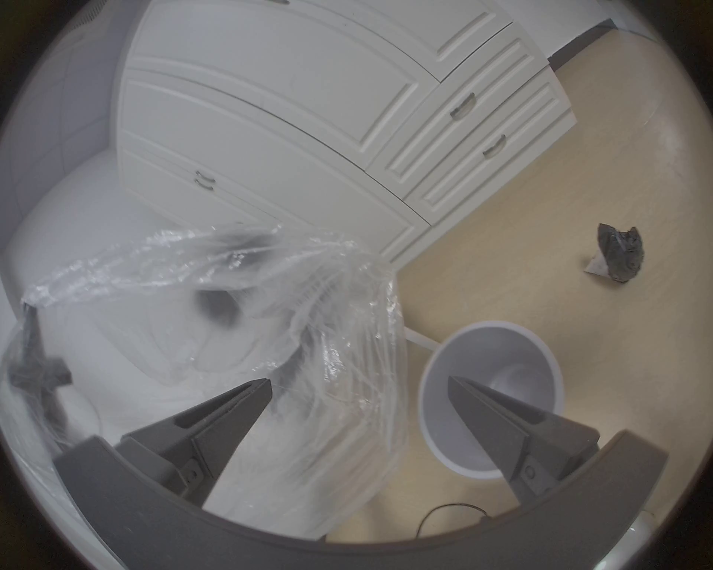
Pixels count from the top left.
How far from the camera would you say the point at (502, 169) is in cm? 55.5cm
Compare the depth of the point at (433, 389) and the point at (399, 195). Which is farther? The point at (399, 195)
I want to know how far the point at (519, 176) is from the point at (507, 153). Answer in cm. 10.5cm
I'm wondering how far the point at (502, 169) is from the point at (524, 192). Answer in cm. 12.7cm
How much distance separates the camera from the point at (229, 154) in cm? 59.0cm
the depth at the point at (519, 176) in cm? 54.1cm
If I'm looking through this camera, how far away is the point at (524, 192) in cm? 50.6cm
